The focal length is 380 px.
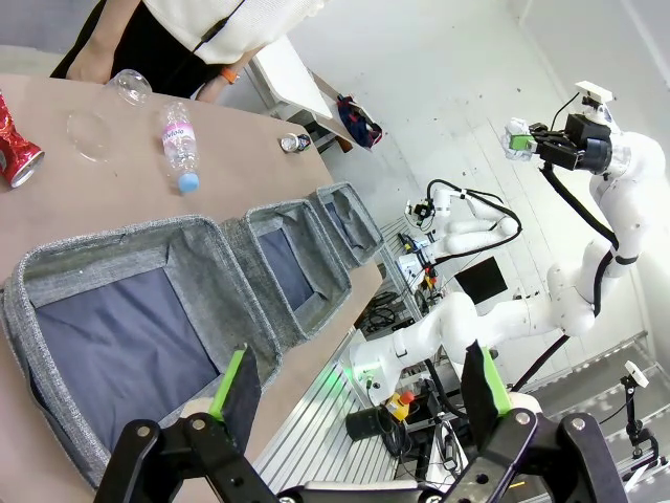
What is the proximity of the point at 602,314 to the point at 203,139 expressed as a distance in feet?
13.934

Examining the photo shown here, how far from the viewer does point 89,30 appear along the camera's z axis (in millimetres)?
537

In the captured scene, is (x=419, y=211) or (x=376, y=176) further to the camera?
(x=376, y=176)

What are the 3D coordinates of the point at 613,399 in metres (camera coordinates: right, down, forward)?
(2.647, 1.370, 2.789)

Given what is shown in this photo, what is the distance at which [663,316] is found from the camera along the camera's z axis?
2689 mm

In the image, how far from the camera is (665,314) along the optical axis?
103.46 inches

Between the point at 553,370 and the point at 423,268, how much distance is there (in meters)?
2.719

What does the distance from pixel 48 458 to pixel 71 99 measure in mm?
453

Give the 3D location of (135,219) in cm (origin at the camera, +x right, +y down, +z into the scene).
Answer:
(-27.1, -5.0, 45.6)

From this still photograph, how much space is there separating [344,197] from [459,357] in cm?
56.3

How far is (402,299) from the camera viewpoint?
2.194 meters

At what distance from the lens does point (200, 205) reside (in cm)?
59.3

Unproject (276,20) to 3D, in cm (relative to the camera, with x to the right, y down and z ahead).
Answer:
(-12.9, -49.1, 67.6)

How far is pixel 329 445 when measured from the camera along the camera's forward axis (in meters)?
0.840

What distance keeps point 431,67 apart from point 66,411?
13.244ft

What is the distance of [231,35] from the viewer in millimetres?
646

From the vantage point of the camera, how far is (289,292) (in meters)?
0.718

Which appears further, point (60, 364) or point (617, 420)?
point (617, 420)

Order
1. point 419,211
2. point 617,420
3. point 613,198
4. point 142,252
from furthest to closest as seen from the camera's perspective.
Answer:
point 617,420 > point 419,211 > point 613,198 > point 142,252

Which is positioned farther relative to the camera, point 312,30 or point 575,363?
point 575,363

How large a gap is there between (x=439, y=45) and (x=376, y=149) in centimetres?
131.2

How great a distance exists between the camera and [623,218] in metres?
0.544

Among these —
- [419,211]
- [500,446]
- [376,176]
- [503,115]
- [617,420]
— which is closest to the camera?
[500,446]
